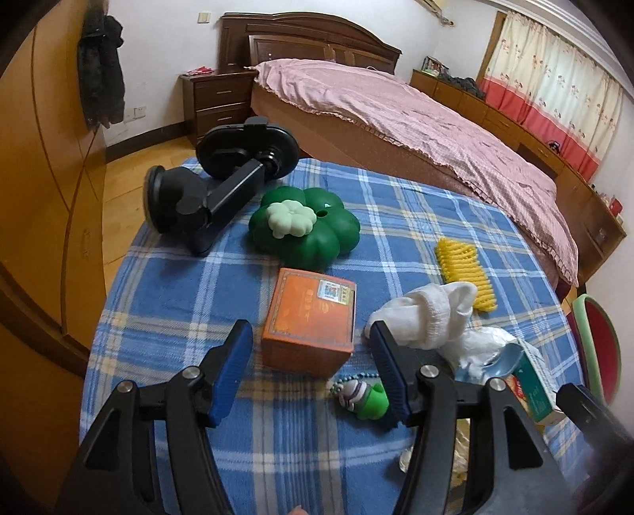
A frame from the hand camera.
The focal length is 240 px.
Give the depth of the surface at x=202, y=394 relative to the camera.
Roughly 6.8 centimetres.
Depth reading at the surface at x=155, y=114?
Roughly 122.9 centimetres.
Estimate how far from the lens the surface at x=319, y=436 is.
Roughly 12.0 centimetres.
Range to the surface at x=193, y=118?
Roughly 122.0 centimetres.
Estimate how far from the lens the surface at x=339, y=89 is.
Roughly 104.3 centimetres.
